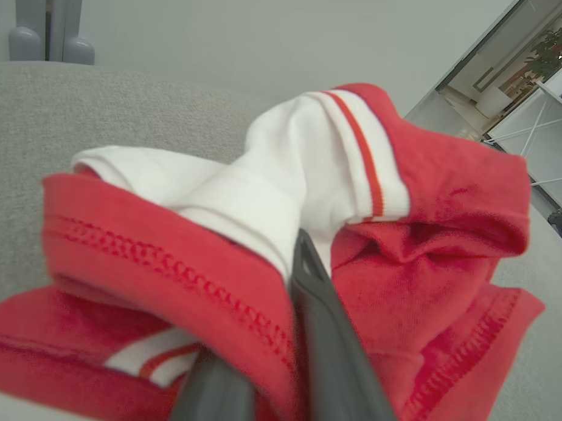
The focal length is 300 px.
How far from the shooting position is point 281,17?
58.7 cm

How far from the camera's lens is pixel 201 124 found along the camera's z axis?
9.81 inches

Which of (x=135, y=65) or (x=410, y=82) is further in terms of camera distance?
(x=410, y=82)

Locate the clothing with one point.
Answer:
(428, 175)

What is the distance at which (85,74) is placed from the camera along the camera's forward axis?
23.8 cm

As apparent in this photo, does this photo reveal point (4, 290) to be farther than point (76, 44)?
No

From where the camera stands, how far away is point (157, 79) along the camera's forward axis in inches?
10.97

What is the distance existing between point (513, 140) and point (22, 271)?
4.091 metres

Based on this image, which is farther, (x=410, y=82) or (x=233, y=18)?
(x=410, y=82)

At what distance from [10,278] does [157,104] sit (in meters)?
0.168

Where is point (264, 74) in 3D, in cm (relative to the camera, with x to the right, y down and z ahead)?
(-3.5, -29.7, 67.0)

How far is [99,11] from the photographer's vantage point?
448mm

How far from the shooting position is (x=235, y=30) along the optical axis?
0.569 metres

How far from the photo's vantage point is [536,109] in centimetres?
303.3

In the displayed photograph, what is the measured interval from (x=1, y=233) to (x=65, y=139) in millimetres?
72

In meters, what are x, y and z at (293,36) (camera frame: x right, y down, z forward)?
(0.025, -0.354, 0.629)

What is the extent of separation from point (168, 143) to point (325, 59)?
607 millimetres

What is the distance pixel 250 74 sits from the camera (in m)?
0.655
